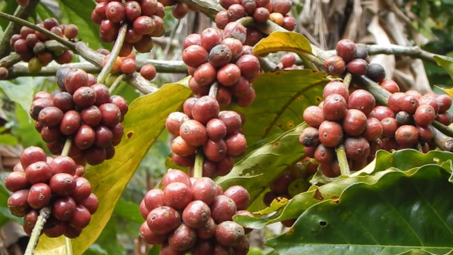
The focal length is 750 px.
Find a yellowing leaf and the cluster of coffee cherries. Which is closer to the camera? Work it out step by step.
Yellowing leaf: at (283, 43), depth ~ 43.4 cm
Cluster of coffee cherries: at (80, 116), depth ~ 37.1 cm
Depths: 37.1 < 43.4
Closer: cluster of coffee cherries
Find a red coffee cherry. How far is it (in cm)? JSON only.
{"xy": [163, 220], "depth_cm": 32.4}
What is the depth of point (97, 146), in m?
0.38
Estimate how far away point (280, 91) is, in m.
0.48
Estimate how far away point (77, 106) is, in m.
0.37
